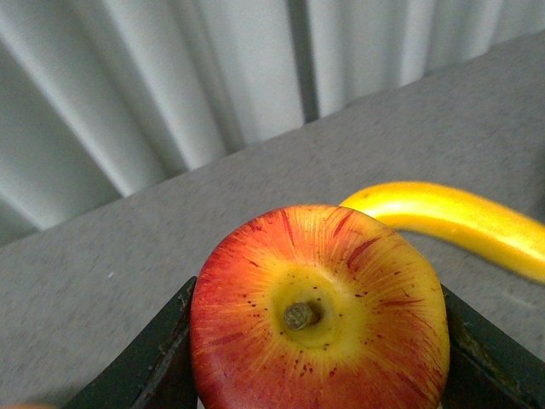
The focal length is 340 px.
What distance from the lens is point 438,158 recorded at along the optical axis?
1.139ft

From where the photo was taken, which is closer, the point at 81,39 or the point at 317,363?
the point at 317,363

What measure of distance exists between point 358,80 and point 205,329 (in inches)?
17.08

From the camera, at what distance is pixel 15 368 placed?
0.944ft

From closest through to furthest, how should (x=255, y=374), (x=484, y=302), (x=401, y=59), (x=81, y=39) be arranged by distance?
1. (x=255, y=374)
2. (x=484, y=302)
3. (x=81, y=39)
4. (x=401, y=59)

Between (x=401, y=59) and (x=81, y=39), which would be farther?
(x=401, y=59)

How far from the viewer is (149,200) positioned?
394mm

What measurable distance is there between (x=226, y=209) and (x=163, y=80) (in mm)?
141

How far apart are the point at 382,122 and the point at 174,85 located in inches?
9.47

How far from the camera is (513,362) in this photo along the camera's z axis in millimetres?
63

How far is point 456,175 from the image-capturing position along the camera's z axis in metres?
0.328

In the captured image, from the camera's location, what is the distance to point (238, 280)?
0.079 meters

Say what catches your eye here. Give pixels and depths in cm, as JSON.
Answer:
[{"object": "apple", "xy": [320, 312], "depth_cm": 7.7}, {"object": "banana", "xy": [460, 222], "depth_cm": 25.8}]

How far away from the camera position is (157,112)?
36.5 cm

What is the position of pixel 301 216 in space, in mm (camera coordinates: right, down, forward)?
(7, 2, 88)

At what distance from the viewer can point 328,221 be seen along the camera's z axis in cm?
8.6

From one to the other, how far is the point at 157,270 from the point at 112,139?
0.488ft

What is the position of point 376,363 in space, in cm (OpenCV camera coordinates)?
(2.1, 3.1, 6.8)
